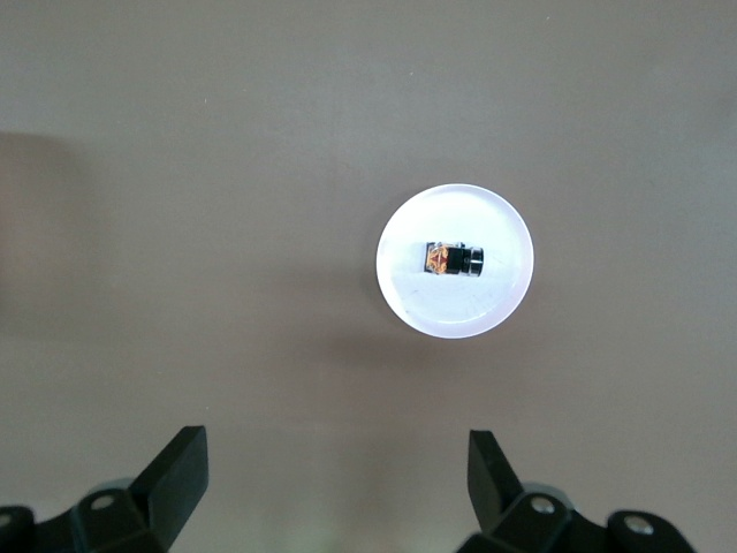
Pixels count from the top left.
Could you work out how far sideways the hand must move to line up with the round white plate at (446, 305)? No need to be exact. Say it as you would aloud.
right one hundred six millimetres
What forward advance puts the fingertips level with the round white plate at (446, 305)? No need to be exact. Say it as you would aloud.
three hundred eighty-three millimetres
